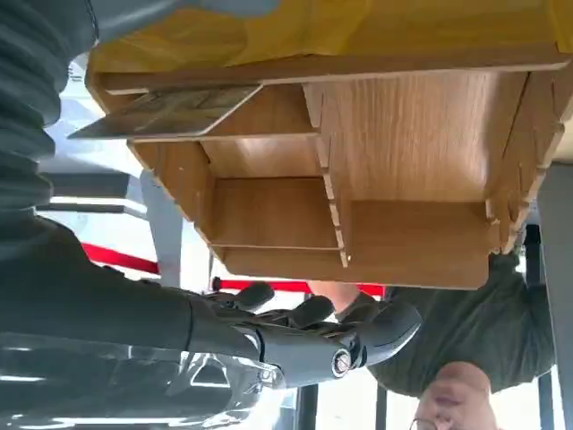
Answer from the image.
**How much distance separates the camera from the point at (182, 251)?**
roughly 133.1 cm

**What's the distance from my viewpoint to the box at pixel (408, 134)? Answer "NOT_FOUND" if you can't see it.**
roughly 22.5 cm

**For the flat greyish card at pixel (166, 111) and the point at (290, 226), which is farther from the camera? Answer "NOT_FOUND" if you can't see it.**
the point at (290, 226)

**How far does the camera sit from the point at (260, 150)?**
roughly 25.7 cm

